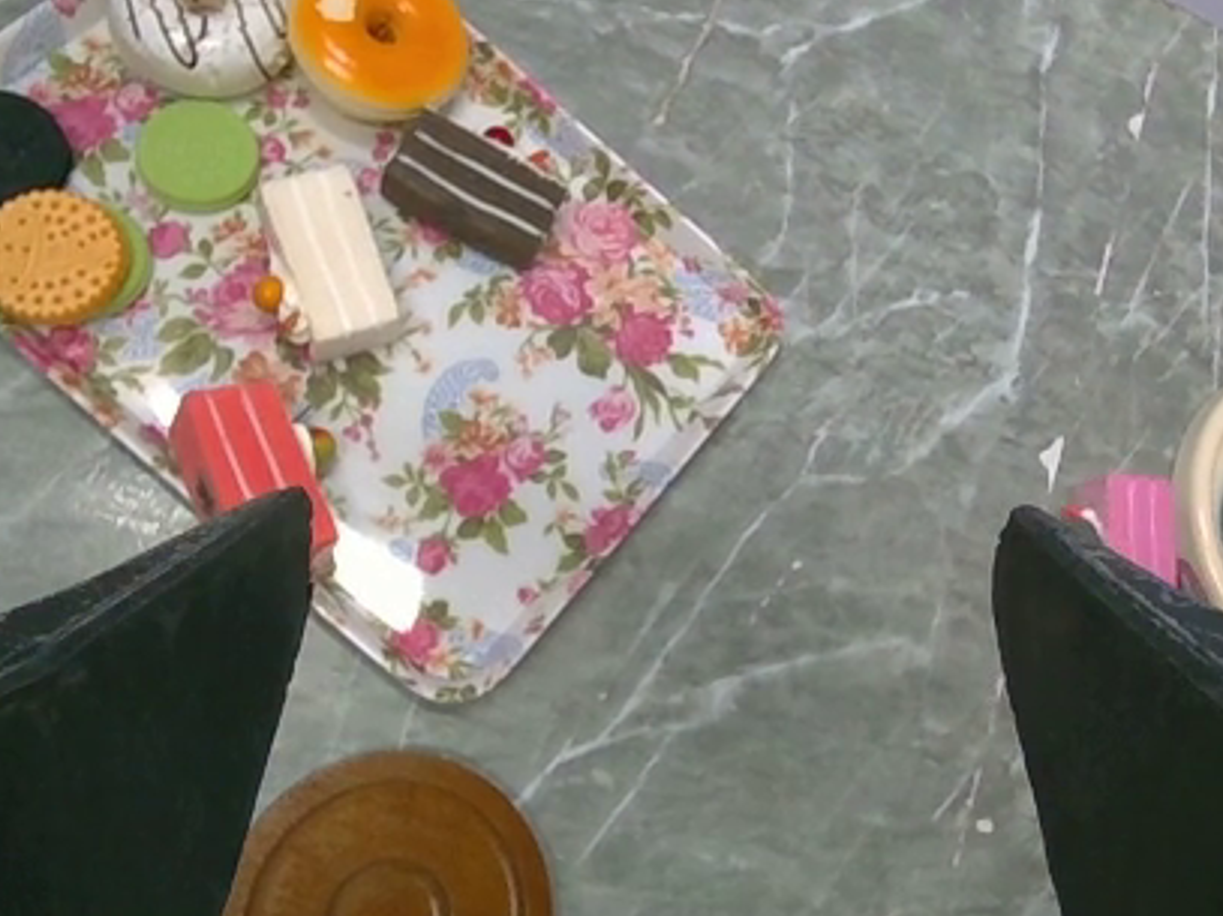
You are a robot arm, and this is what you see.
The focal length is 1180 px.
Of two statements, 'the orange doughnut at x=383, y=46 is left of the centre' and 'the orange doughnut is right of the centre', which is true, the first or the second?
the first
Hooking the orange doughnut and towing it leftward across the picture would take it which way, toward the centre or away from the centre?
away from the centre
